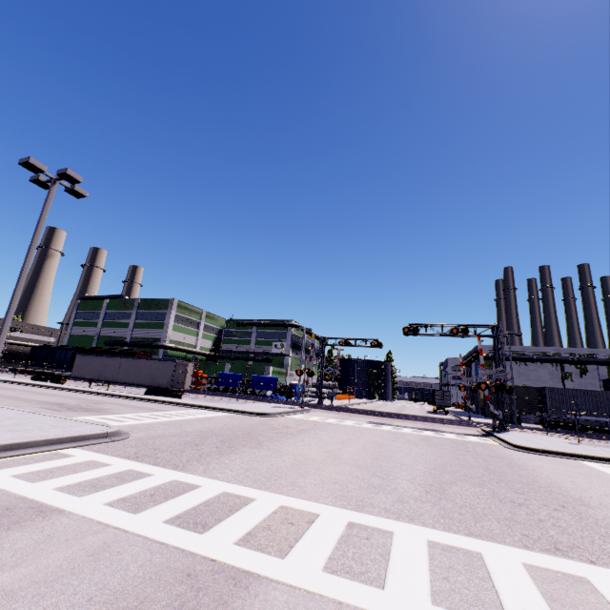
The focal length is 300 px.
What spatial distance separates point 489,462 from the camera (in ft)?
41.9

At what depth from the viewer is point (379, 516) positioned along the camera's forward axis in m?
6.21

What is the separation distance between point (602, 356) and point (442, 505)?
2040 inches

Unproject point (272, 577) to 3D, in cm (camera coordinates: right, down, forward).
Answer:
(-43, 352, 395)

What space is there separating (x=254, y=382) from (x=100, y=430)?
3363 centimetres

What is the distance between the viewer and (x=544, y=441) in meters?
20.0

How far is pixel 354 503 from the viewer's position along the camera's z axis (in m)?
6.77

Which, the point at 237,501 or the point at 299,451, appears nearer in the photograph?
the point at 237,501

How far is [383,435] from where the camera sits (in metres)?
18.2

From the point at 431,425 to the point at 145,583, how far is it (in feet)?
91.5

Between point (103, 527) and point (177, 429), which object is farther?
point (177, 429)

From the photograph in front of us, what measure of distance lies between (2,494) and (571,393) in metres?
38.7

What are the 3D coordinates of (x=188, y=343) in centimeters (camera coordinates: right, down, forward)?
(-2172, 718, 5675)

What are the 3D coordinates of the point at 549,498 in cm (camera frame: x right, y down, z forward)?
(683, 539, 852)

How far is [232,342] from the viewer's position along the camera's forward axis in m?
65.8

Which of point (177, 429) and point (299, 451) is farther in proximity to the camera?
point (177, 429)

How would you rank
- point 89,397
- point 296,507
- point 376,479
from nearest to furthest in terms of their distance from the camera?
1. point 296,507
2. point 376,479
3. point 89,397

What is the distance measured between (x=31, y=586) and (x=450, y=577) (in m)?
5.22

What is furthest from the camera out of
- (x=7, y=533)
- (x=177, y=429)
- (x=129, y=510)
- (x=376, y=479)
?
(x=177, y=429)

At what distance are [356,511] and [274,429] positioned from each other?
10893 mm

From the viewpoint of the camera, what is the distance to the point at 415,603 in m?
3.69

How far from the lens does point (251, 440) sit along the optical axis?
12836mm

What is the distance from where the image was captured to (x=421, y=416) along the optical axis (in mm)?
32250
